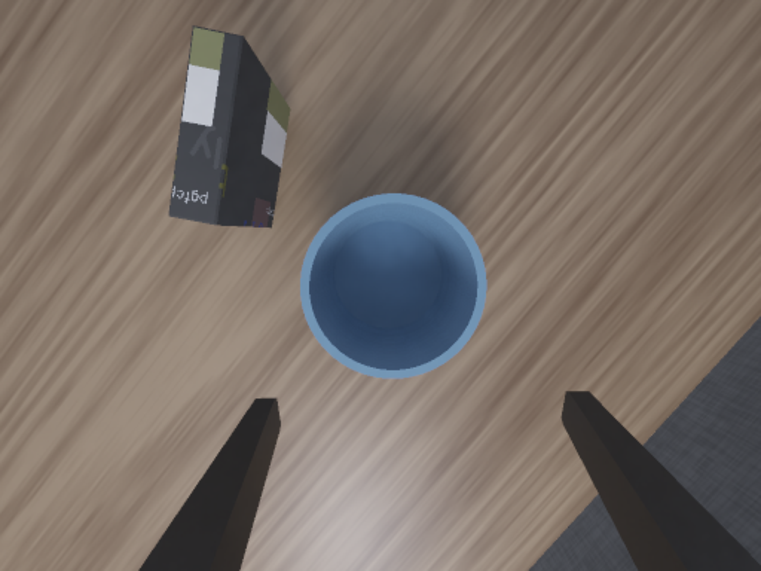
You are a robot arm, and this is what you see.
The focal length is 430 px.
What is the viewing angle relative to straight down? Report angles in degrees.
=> approximately 7 deg
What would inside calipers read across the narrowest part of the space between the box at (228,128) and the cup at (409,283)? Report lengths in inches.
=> approximately 1.2 inches
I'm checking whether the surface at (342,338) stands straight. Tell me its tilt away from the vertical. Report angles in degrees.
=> approximately 4 deg
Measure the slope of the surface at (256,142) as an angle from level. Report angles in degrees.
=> approximately 90 deg
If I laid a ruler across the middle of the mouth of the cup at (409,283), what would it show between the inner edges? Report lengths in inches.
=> approximately 2.9 inches
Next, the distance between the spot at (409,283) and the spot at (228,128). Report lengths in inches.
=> approximately 5.0 inches
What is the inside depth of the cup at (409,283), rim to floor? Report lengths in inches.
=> approximately 2.3 inches
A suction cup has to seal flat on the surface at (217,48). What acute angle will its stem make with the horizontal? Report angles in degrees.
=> approximately 90 deg
